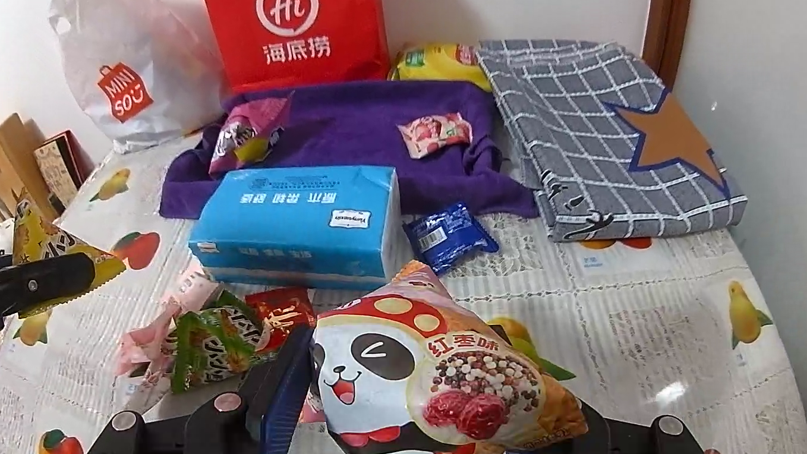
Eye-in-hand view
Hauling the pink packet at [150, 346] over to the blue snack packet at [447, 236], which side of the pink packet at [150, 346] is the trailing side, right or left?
left
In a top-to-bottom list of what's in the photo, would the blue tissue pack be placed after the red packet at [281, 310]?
no
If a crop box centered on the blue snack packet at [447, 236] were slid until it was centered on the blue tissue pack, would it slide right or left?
left
